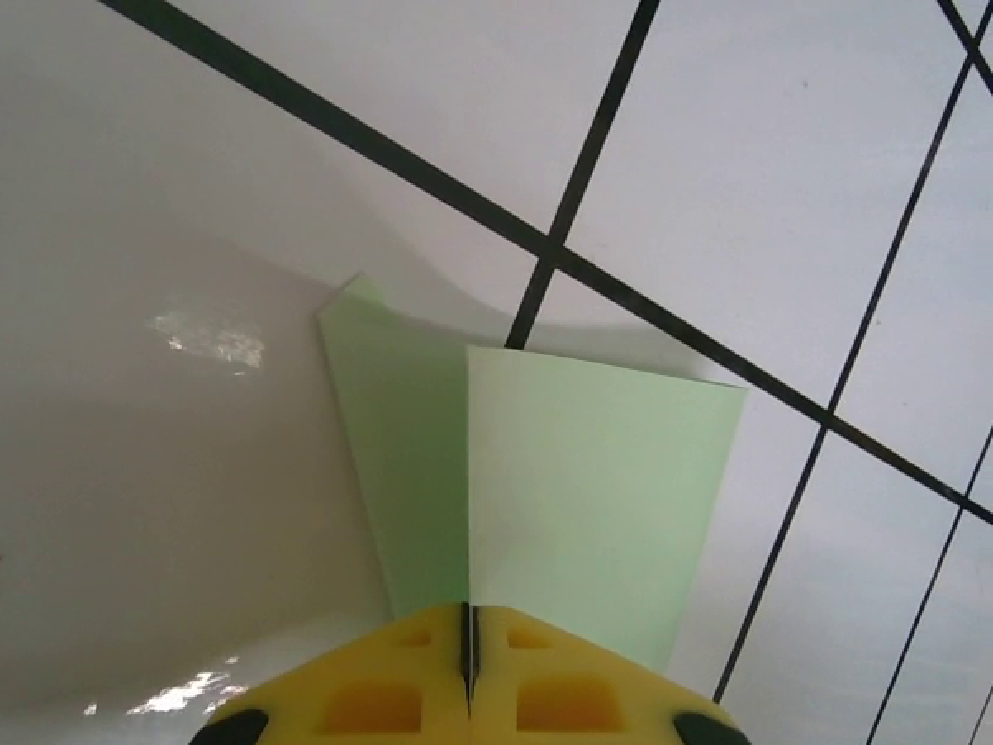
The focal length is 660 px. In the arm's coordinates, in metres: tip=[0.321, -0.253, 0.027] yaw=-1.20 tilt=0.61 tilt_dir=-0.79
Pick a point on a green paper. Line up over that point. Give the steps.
Green paper: pixel (593, 458)
Where the gripper would land: (412, 586)
Error right in the image: about 0.038 m
Error up in the image: about 0.017 m
Image right, in the arm's axes = (cos(yaw), sin(yaw)) = (cos(-1.20), sin(-1.20)) = (0.362, -0.932)
Image up, in the arm's axes = (-sin(yaw), cos(yaw)) = (0.932, 0.362)
Move = error right * image right + error up * image up = 0.038 * (0.362, -0.932) + 0.017 * (0.932, 0.362) = (0.030, -0.029) m
New position = tip + move = (0.321, -0.253) + (0.030, -0.029) = (0.351, -0.282) m
Distance to move = sqrt(0.030^2 + (-0.029)^2) = 0.042 m
Lined up before moving (within 0.02 m)? 0.042 >= 0.02, so no
